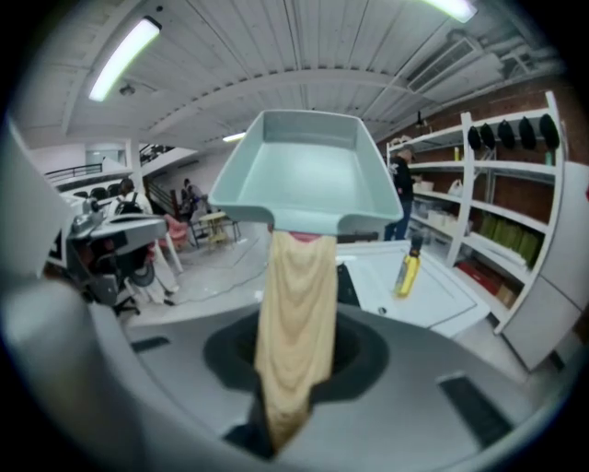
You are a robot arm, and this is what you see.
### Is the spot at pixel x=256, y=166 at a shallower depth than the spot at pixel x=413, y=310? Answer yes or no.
Yes.

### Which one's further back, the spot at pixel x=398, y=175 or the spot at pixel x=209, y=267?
spot at pixel x=209, y=267

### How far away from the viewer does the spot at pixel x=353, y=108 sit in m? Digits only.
2.50

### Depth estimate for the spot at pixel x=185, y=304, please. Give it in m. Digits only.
1.27

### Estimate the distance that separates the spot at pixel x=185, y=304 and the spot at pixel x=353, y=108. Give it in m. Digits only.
4.80

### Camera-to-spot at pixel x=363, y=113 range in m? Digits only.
2.73

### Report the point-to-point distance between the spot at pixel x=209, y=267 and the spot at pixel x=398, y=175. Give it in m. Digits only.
3.19

